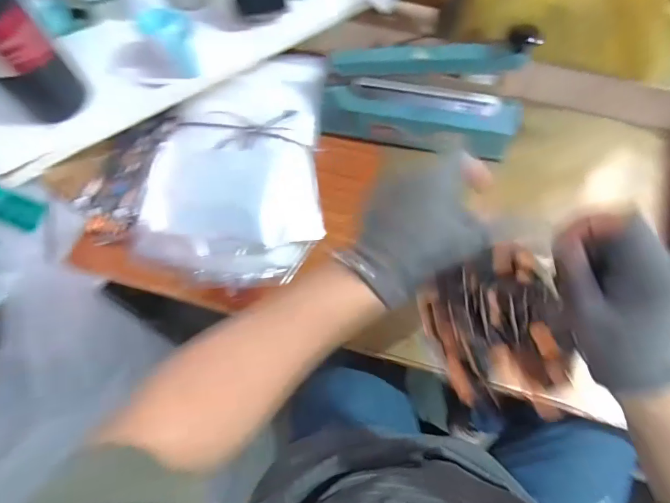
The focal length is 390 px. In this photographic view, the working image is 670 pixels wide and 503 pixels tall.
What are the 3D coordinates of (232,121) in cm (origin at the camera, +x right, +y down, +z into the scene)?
(-15.2, -19.6, 59.7)

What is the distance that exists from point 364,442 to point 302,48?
585 millimetres

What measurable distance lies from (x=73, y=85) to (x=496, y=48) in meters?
0.540

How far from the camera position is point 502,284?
0.233 metres

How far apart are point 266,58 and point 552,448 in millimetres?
692

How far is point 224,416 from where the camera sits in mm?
251

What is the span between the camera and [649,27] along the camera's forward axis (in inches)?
19.22

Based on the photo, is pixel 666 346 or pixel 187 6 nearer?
pixel 666 346

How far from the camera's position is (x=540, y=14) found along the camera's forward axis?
0.566 metres

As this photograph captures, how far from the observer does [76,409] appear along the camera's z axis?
17.05 inches

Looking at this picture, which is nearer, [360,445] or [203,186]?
[360,445]

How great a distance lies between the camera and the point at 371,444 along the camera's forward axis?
1.525ft

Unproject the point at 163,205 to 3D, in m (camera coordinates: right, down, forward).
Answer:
(-0.224, -0.061, 0.531)

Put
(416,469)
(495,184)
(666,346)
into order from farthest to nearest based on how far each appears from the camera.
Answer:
(495,184) → (416,469) → (666,346)

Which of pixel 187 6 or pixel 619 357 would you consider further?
pixel 187 6

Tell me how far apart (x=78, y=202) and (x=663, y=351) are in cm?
66.0

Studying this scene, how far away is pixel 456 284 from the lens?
24.4 centimetres

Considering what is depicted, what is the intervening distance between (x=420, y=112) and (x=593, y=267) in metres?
0.398

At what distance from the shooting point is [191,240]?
535 mm

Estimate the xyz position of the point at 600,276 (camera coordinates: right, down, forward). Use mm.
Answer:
(174, 16, 243)

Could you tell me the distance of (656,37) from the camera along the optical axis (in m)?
0.502

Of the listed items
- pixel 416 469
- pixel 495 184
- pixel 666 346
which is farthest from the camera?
pixel 495 184

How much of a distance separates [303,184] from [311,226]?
6.3cm
